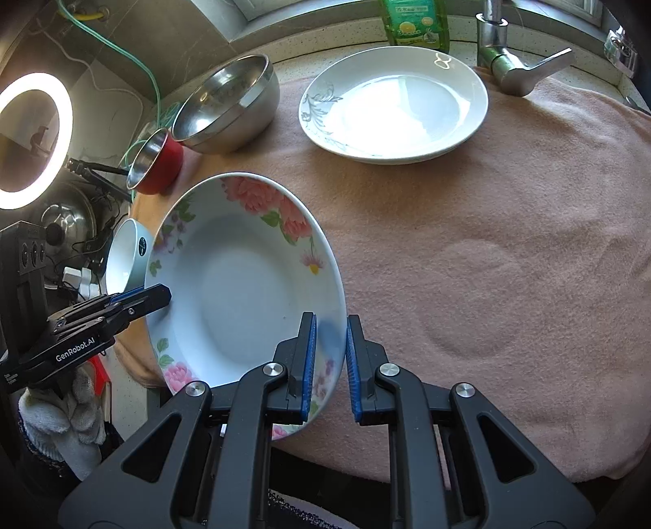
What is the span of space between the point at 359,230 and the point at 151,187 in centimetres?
30.7

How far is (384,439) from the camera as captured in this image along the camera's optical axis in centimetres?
14.9

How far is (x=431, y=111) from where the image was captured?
7.67 inches

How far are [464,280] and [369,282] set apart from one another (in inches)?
2.76

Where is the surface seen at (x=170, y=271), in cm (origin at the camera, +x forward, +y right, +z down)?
(17.8, -12.9, 1.2)

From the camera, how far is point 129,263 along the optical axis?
0.907ft

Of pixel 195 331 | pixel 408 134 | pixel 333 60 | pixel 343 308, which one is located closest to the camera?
pixel 343 308

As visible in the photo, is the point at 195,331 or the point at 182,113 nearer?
the point at 195,331

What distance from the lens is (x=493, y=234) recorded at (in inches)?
6.14

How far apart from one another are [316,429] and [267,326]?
10.1cm

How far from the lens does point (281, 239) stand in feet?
0.48

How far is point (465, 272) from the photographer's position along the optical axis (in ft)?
0.52

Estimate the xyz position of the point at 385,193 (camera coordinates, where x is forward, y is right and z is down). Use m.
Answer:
(0.193, 0.047, -0.051)

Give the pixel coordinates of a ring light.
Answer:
[32,134]

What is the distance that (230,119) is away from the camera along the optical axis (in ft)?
0.66

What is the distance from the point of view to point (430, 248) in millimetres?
173
